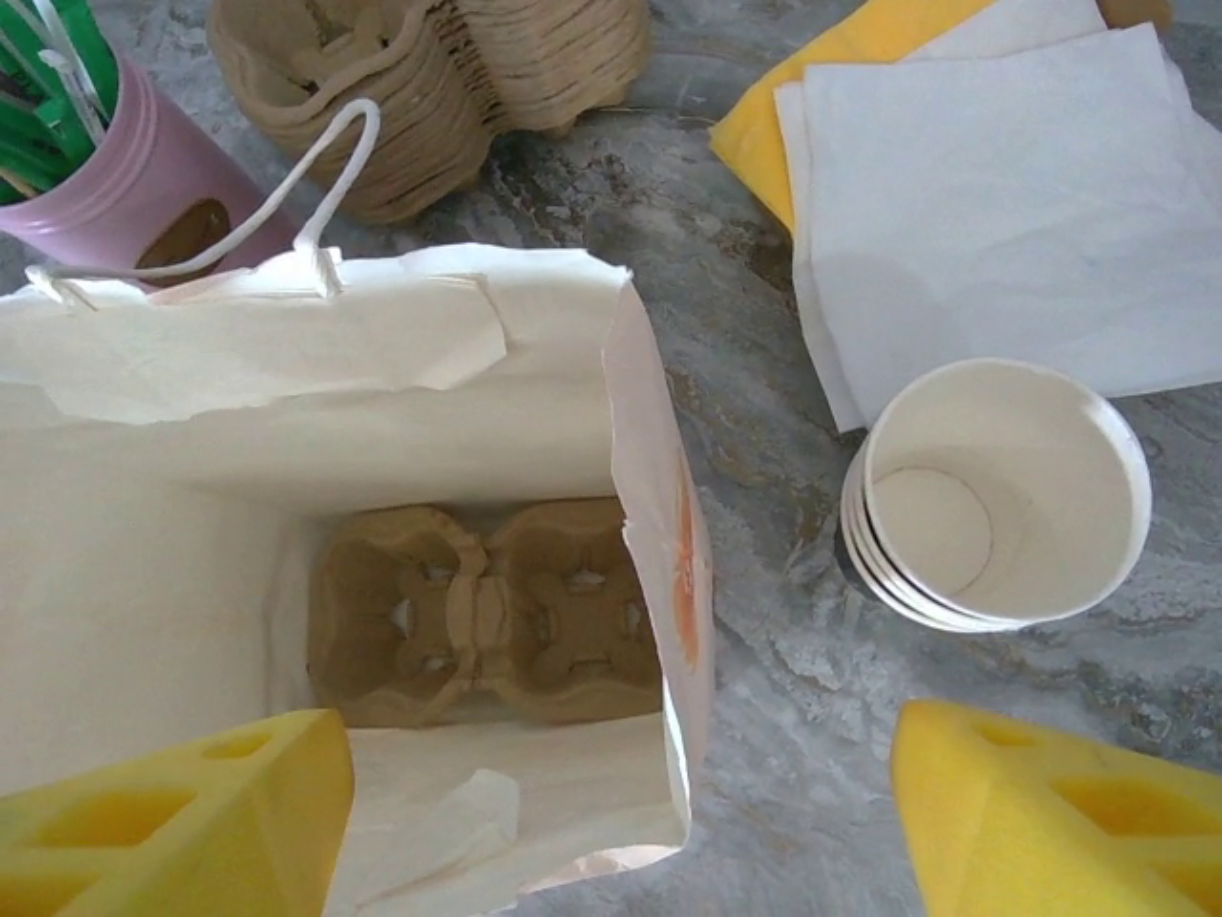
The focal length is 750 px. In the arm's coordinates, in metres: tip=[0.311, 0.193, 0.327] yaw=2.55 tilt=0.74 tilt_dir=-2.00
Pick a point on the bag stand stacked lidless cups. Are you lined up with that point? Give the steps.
Bag stand stacked lidless cups: pixel (1003, 495)
Where the gripper would land if it went straight down: (705, 693)
Gap right in the image ≈ 0.134 m
Gap up in the image ≈ 0.080 m
Image right, in the arm's axes = (cos(yaw), sin(yaw)) = (cos(2.55), sin(2.55)) = (-0.830, 0.558)
Image up, in the arm's axes = (-sin(yaw), cos(yaw)) = (-0.558, -0.830)
Move = gap right × image right + gap up × image up = 0.134 × (-0.830, 0.558) + 0.080 × (-0.558, -0.830) = (-0.156, 0.008) m
Goal = tip + move = (0.311, 0.193) + (-0.156, 0.008) = (0.155, 0.201) m
Distance to move = √((-0.156)² + 0.008²) = 0.156 m
Lined up (within 0.02 m)? 0.156 ≥ 0.02, so no
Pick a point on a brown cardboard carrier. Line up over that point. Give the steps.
Brown cardboard carrier: pixel (487, 612)
Where the gripper would land if it went straight down: (705, 693)
Gap right in the image ≈ -0.097 m
Gap up in the image ≈ 0.038 m
Image right, in the arm's axes = (cos(yaw), sin(yaw)) = (cos(2.55), sin(2.55)) = (-0.830, 0.558)
Image up, in the arm's axes = (-sin(yaw), cos(yaw)) = (-0.558, -0.830)
Move = gap right × image right + gap up × image up = -0.097 × (-0.830, 0.558) + 0.038 × (-0.558, -0.830) = (0.059, -0.086) m
Goal = tip + move = (0.311, 0.193) + (0.059, -0.086) = (0.370, 0.107) m
Distance to move = √(0.059² + (-0.086)²) = 0.104 m
Lined up before moving (within 0.02 m)? 0.104 ≥ 0.02, so no
